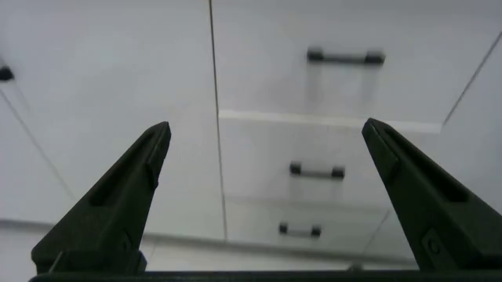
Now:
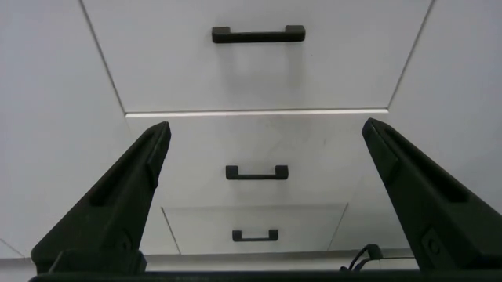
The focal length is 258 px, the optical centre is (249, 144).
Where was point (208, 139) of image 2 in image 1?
[281, 139]
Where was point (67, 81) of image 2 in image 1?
[180, 82]
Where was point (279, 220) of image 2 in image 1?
[326, 218]
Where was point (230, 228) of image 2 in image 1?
[278, 220]
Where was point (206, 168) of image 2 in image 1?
[273, 163]
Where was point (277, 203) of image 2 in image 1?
[327, 201]
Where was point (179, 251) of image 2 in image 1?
[225, 239]
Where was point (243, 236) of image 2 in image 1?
[288, 230]
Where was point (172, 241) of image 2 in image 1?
[222, 229]
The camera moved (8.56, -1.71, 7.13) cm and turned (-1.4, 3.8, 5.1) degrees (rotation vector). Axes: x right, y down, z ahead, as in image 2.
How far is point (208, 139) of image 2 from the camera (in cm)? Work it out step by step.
In image 1: (281, 139)
Lens distortion: small
Without the rotation = (281, 139) rotated by (1.4, -3.8, -5.1) degrees = (263, 131)
Shift in x = 263 − 208 = 55 px
Pixels from centre = 263 − 249 = 14 px
Depth = (focal length × move right − pixels from centre × move ahead) ÷ shift = (258 × 8.56 − 14 × 7.13) ÷ 55 = (2208.48 − 99.82) ÷ 55 = 2108.66 ÷ 55 = 38.3 cm
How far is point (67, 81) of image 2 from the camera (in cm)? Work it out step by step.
In image 1: (180, 82)
Lens distortion: small
Without the rotation = (180, 82) rotated by (1.4, -3.8, -5.1) degrees = (155, 81)
Shift in x = 155 − 67 = 88 px
Pixels from centre = 155 − 249 = -94 px
Depth = (focal length × move right − pixels from centre × move ahead) ÷ shift = (258 × 8.56 − (-94) × 7.13) ÷ 88 = (2208.48 − (-670.22)) ÷ 88 = 2878.7 ÷ 88 = 32.7 cm
